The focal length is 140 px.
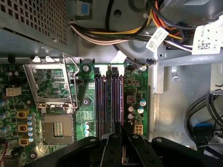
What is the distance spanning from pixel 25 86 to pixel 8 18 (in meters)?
0.136

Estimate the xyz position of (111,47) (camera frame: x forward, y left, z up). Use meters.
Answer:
(0.180, 0.001, 0.049)

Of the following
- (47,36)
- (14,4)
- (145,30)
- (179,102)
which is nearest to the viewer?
(14,4)

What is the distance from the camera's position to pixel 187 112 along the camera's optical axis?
0.196 meters

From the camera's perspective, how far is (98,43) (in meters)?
0.166

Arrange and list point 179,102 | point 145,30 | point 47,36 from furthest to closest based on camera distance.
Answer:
point 179,102, point 145,30, point 47,36

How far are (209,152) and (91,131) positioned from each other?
0.165m

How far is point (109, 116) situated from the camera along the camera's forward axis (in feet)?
0.575

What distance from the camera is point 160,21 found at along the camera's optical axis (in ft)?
0.439

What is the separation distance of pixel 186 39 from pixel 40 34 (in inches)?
5.76

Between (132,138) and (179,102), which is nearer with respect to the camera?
(132,138)

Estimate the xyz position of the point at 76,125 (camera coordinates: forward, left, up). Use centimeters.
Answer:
(18.2, 4.7, -5.4)

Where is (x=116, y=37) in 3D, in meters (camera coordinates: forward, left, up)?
(0.168, -0.006, 0.058)

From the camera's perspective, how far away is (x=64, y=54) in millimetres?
143

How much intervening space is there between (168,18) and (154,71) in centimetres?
6.4

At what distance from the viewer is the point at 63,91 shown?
17.7 cm

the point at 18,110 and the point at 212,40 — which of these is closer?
the point at 212,40

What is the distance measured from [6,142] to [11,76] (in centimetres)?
9.0

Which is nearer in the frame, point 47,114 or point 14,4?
point 14,4

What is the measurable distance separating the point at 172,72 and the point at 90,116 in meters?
0.118

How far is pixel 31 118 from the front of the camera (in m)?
0.177

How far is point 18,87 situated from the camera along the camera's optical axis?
17.4 cm

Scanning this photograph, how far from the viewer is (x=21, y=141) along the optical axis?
7.08 inches
